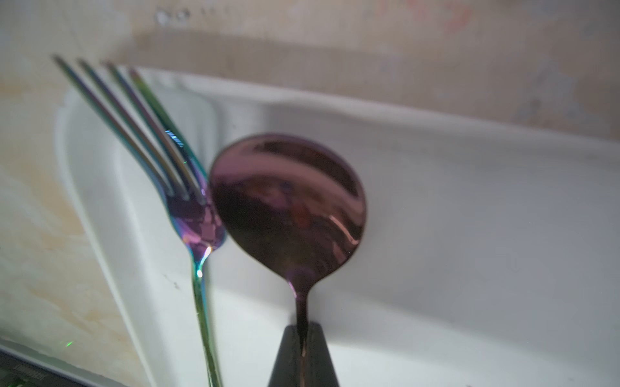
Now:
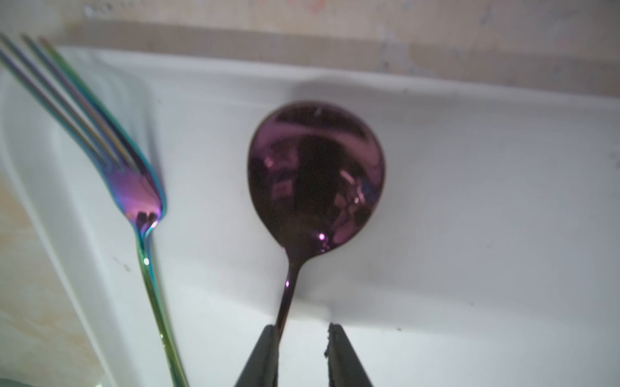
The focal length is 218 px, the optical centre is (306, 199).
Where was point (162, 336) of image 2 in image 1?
[204, 349]
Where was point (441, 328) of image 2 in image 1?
out of view
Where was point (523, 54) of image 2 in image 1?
out of view
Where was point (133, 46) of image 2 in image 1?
[210, 62]
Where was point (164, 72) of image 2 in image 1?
[244, 94]
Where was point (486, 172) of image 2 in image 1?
out of view
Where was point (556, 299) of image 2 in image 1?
out of view
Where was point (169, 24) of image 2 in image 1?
[256, 38]
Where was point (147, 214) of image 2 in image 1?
[205, 240]
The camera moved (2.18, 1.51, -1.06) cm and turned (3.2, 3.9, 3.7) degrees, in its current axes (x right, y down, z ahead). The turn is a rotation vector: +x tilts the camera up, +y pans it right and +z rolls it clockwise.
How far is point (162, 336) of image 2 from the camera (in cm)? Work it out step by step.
Match in image 1: (204, 349)
Lens distortion: small, but non-square pixels can throw off triangulation
Estimated depth ≈ 11.8 cm
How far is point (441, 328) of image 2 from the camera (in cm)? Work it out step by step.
Match in image 1: out of view, so can't triangulate
Estimated depth ≈ 9.3 cm
